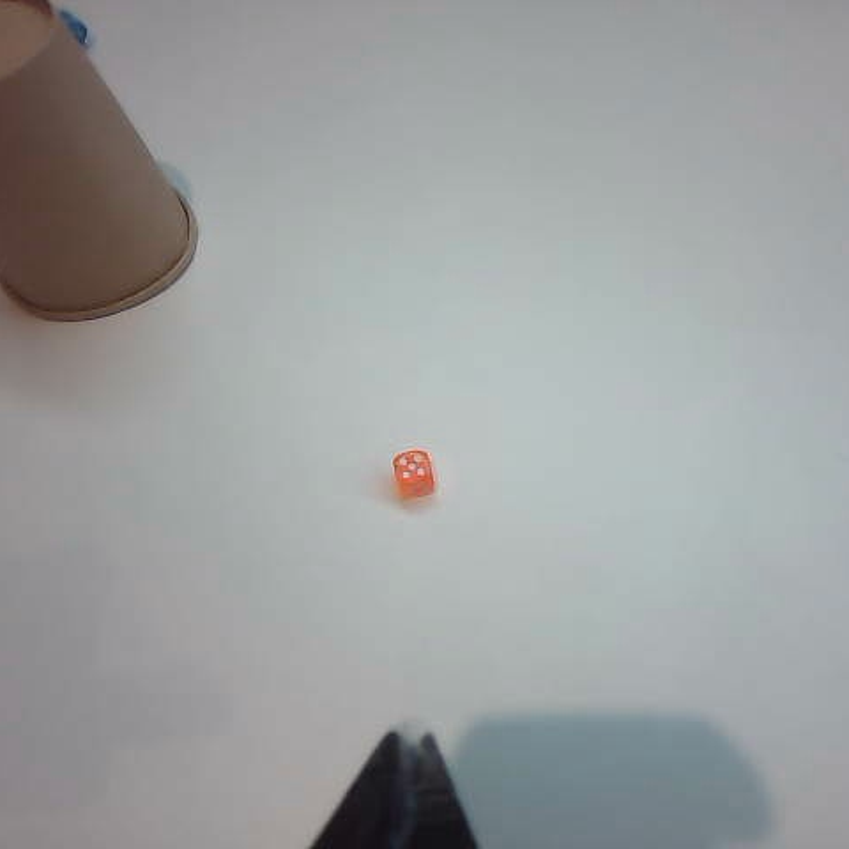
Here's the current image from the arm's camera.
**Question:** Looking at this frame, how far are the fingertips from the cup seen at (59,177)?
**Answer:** 23.7 centimeters from the fingertips.

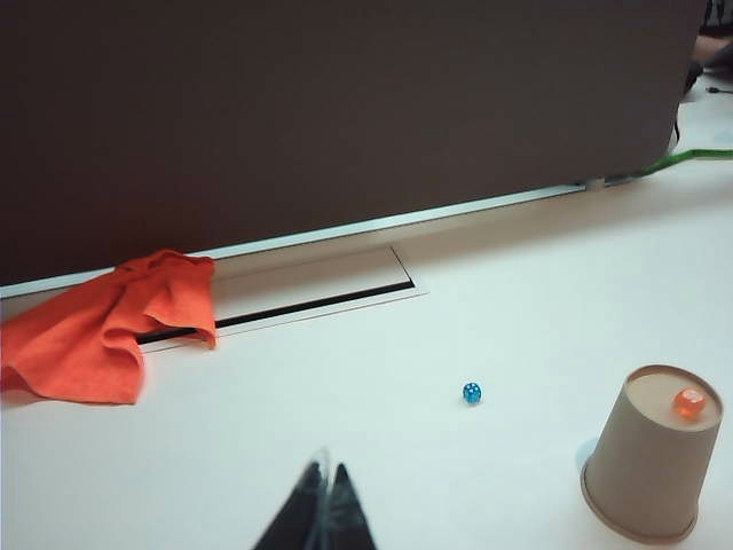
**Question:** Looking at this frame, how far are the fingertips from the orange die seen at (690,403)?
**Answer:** 27.8 centimeters from the fingertips.

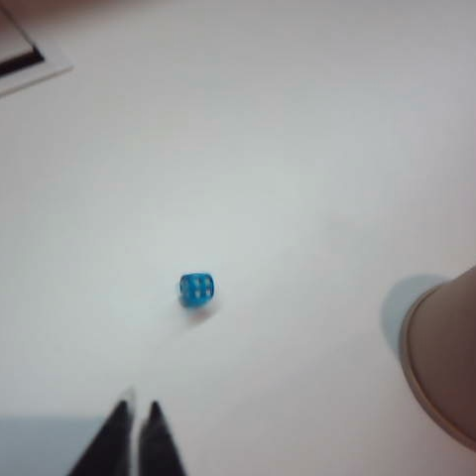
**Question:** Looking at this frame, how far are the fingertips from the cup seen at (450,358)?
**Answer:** 12.8 centimeters from the fingertips.

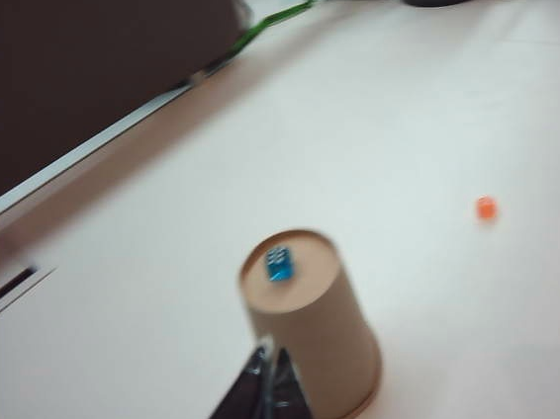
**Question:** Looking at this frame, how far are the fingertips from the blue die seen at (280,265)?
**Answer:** 12.7 centimeters from the fingertips.

